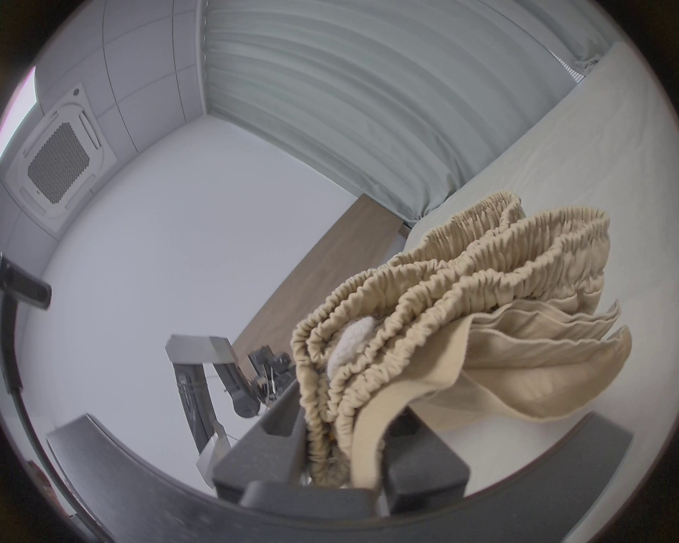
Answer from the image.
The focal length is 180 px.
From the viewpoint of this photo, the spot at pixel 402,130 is 86.6 cm away.
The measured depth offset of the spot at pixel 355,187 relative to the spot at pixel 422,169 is 34.2 cm.
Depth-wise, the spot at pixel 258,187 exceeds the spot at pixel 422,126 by 39.4 cm.
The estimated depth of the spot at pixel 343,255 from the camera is 114.0 cm.
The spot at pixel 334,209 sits 130.8 cm from the camera.
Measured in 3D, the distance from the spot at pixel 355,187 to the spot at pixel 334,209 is 26.2 cm.
